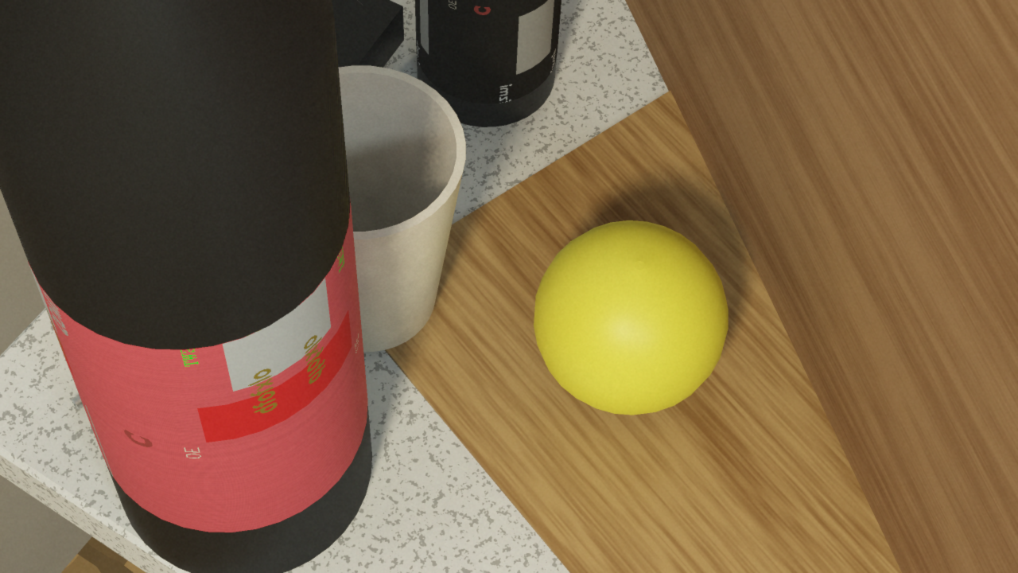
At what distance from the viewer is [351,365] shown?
0.514 meters

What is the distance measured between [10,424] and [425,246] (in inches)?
6.49

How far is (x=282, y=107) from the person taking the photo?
386 mm

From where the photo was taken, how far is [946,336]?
49.9cm

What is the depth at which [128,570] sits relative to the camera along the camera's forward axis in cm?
135.4

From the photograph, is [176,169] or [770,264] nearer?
[176,169]

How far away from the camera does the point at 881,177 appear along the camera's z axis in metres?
0.515

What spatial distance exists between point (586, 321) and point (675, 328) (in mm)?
29

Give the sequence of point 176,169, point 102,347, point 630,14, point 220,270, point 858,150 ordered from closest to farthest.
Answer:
1. point 176,169
2. point 220,270
3. point 102,347
4. point 858,150
5. point 630,14

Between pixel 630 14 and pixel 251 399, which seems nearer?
pixel 251 399

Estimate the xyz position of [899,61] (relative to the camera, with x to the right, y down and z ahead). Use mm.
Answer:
(110, -63, 483)

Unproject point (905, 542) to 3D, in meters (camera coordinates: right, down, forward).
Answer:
(0.132, 0.085, 0.571)

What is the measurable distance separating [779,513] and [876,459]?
0.129 feet

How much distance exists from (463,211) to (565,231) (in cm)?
4.0

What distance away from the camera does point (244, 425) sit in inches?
19.06

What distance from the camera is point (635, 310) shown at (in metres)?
0.559

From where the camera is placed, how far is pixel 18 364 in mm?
616
